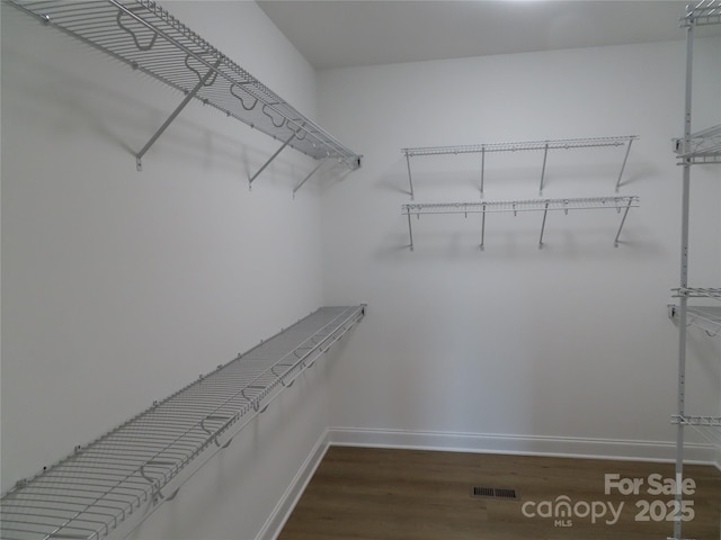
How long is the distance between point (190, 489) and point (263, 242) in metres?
1.10

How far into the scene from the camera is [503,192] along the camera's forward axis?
113 inches

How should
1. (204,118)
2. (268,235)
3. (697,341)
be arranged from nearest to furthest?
(204,118) → (268,235) → (697,341)

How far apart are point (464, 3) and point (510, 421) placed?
2.48m

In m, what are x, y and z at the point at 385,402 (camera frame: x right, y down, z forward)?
(0.18, 0.92, 3.10)

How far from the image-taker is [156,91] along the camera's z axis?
1362 millimetres

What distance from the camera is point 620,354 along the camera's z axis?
2.80 metres

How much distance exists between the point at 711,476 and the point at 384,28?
317cm

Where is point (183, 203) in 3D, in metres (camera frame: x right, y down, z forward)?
(-0.61, -0.23, 1.52)

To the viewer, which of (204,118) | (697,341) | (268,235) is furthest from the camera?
(697,341)

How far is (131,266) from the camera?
4.16 ft

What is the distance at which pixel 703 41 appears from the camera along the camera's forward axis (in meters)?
2.58

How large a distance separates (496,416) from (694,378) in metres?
1.20

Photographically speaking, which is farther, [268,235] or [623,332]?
[623,332]

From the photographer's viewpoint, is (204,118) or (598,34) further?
(598,34)

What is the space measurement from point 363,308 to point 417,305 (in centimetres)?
37

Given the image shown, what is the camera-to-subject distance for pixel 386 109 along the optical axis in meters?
2.98

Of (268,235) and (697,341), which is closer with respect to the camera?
(268,235)

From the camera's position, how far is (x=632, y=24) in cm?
241

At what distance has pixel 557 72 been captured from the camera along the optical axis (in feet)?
9.05

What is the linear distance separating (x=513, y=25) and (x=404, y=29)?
587 millimetres

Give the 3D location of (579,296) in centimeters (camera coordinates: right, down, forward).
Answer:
(139, 17, 282)

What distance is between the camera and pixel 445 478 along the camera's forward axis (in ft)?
8.71
